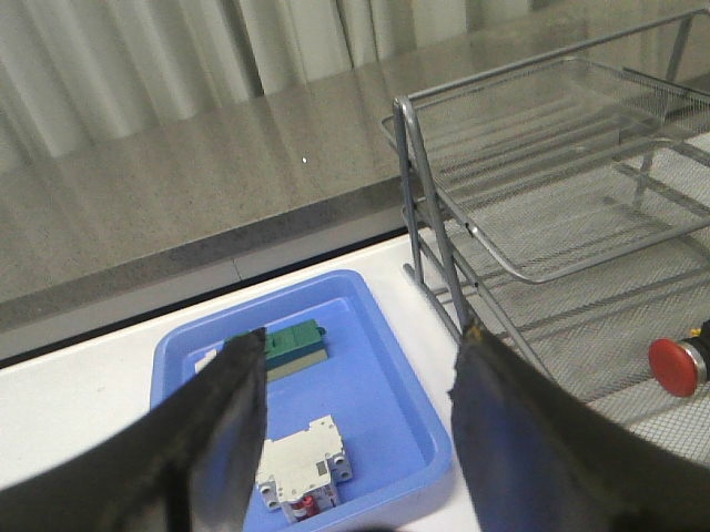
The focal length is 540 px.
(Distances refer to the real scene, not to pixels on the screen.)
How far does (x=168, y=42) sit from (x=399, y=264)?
2.334ft

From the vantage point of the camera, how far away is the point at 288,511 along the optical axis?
1.407 ft

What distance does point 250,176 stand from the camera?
0.84 m

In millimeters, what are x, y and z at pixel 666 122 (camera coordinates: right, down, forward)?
(291, -112, 516)

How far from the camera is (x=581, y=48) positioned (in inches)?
18.33

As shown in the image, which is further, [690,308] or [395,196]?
[395,196]

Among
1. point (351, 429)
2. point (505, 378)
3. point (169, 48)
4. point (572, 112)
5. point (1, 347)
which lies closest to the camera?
point (505, 378)

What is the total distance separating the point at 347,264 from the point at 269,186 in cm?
16.7

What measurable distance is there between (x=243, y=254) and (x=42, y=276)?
0.26 m

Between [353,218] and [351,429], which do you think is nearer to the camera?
[351,429]

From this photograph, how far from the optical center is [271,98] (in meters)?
1.17

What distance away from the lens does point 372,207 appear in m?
0.74

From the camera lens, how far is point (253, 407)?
0.10 m

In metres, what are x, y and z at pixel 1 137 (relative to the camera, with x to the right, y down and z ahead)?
(-0.731, -0.214, 1.132)

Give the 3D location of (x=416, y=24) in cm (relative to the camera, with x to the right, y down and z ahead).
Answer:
(13.8, -49.2, 124.2)

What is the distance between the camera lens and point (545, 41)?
1073mm

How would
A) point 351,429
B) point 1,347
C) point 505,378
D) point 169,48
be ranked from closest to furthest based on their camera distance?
point 505,378 → point 351,429 → point 1,347 → point 169,48

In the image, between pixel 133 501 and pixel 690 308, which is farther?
pixel 690 308

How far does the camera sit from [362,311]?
24.67 inches

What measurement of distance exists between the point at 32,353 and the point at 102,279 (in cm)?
15.2

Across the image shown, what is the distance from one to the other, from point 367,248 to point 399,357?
0.858 ft

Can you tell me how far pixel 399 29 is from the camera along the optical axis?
3.984ft

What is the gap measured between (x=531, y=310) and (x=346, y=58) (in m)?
0.81
